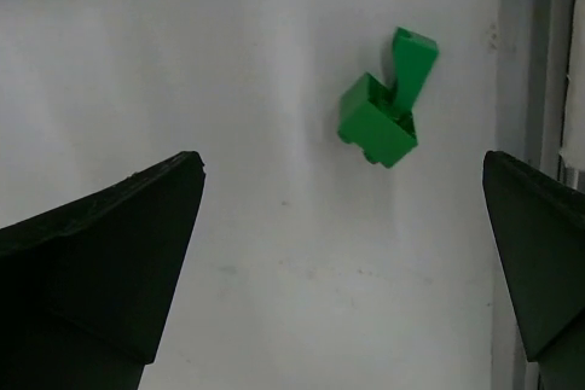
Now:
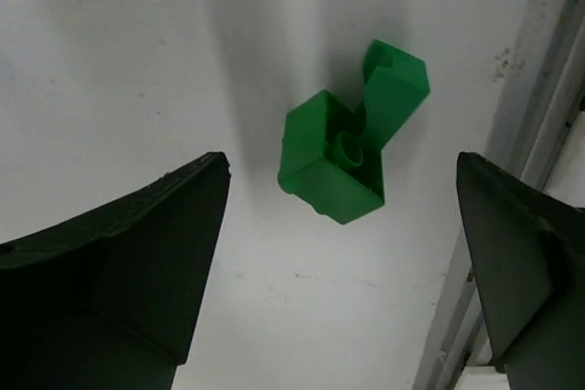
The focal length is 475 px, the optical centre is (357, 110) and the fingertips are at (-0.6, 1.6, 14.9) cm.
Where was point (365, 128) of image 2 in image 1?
[397, 93]
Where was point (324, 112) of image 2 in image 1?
[367, 81]
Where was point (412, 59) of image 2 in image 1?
[426, 38]
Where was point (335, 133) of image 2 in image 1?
[376, 97]
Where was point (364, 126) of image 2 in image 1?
[396, 92]
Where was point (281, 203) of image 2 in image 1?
[338, 181]
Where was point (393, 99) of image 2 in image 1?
[414, 61]
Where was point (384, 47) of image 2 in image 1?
[404, 30]
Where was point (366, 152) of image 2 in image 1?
[401, 114]
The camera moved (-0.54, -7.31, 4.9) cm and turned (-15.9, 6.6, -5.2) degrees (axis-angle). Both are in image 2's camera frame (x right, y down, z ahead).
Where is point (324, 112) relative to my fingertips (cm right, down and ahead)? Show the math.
Same point in image 1: (367, 81)
Lens distortion: small
Without the rotation = (367, 81) rotated by (15.9, -6.6, 5.2) degrees = (320, -59)
Parallax in y = -59 - 112 = -171 px
Pixels from centre = -59 - 110 = -169 px
Depth = (focal length * move down - pixels from centre * move ahead) / parallax = (475 * (-7.31) - (-169) * 4.9) / (-171) = (-3472.25 - (-828.1)) / (-171) = -2644.15 / (-171) = 15.5 cm
Right of the camera = (x - centre x) * depth / focal length = (324 - 357) * 15.5 / 475 = -1.1 cm
Down from the camera = (y - centre y) * depth / focal length = (112 - 110) * 15.5 / 475 = 0.1 cm
From the fingertips = (right, down, depth) - fingertips = (-1.1, 0.1, 15.5) - (-0.6, 1.6, 14.9) = (-0.5, -1.5, 0.6) cm
Between the fingers? maybe
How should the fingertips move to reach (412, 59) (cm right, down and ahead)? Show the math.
Same point in image 1: (426, 38)
Lens distortion: small
Without the rotation = (426, 38) rotated by (15.9, -6.6, 5.2) degrees = (387, -100)
Parallax in y = -100 - 59 = -159 px
Pixels from centre = -100 - 110 = -210 px
Depth = (focal length * move down - pixels from centre * move ahead) / parallax = (475 * (-7.31) - (-210) * 4.9) / (-159) = (-3472.25 - (-1029)) / (-159) = -2443.25 / (-159) = 15.4 cm
Right of the camera = (x - centre x) * depth / focal length = (412 - 357) * 15.4 / 475 = 1.8 cm
Down from the camera = (y - centre y) * depth / focal length = (59 - 110) * 15.4 / 475 = -1.7 cm
From the fingertips = (right, down, depth) - fingertips = (1.8, -1.7, 15.4) - (-0.6, 1.6, 14.9) = (2.4, -3.3, 0.5) cm
Between the fingers? no
